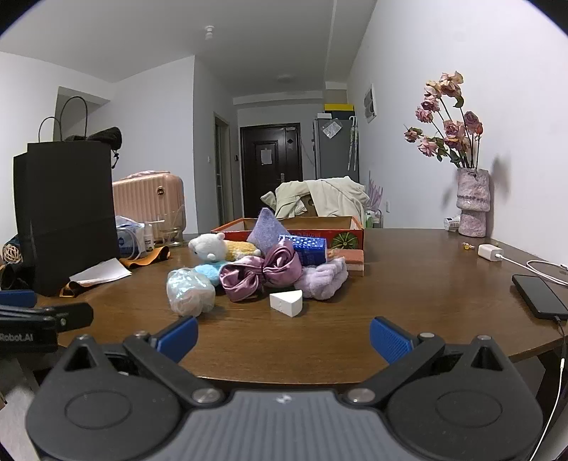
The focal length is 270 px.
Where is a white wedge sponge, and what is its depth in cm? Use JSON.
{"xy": [285, 301], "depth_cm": 32.9}
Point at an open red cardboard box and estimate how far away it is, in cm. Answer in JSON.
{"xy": [340, 238], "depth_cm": 52.1}
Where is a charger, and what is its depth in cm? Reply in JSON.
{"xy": [489, 253], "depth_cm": 48.1}
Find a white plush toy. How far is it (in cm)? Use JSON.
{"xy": [209, 246], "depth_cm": 43.2}
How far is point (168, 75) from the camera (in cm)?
252.7
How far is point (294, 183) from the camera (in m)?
1.46
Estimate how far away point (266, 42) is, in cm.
236.3
